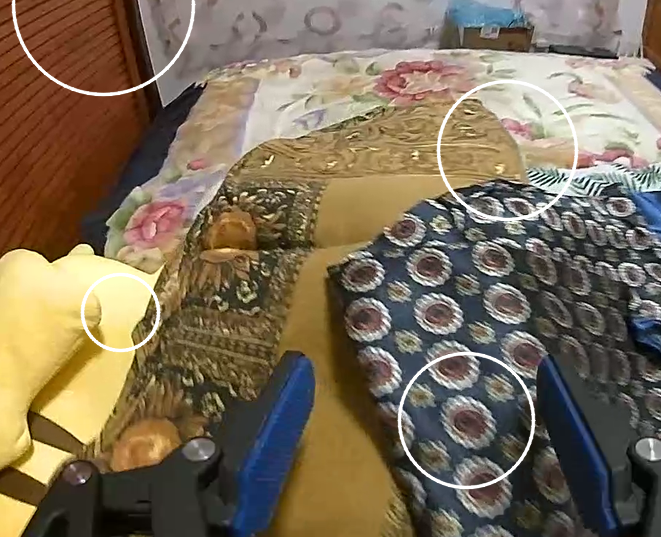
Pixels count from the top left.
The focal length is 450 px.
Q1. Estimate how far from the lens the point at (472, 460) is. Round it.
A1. Roughly 11 cm from the viewpoint.

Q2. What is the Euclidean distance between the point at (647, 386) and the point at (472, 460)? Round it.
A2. 12 cm or so.

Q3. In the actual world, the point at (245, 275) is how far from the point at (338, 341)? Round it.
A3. They're about 6 cm apart.

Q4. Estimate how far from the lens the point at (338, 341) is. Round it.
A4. Depth: 15 cm.

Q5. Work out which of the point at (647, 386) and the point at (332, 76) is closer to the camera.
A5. Closer: the point at (647, 386)

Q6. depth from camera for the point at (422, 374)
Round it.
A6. That's 12 cm.

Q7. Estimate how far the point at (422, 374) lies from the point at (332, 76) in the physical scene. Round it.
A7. Somewhere around 115 cm.

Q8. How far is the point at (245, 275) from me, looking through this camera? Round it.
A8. Its depth is about 19 cm.

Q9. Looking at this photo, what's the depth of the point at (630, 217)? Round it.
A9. Estimated at 21 cm.

